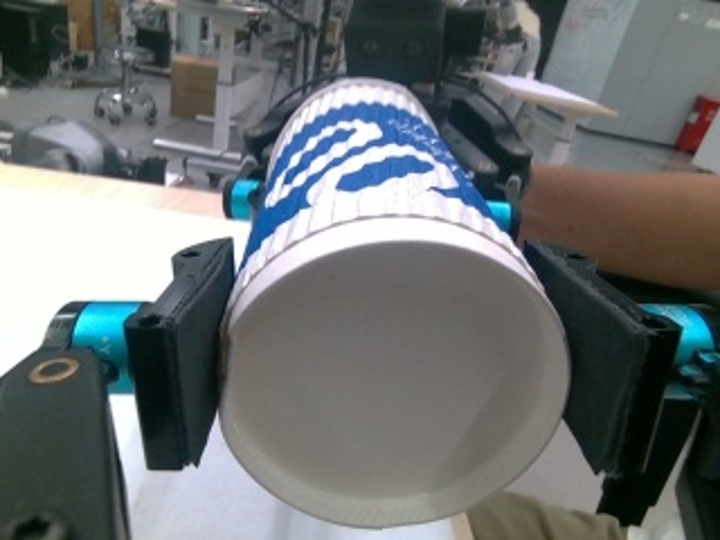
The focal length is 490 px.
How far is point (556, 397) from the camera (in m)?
0.080
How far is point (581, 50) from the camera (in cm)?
477.8
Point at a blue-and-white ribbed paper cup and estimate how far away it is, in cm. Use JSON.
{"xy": [397, 354], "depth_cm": 7.9}
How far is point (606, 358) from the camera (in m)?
0.074
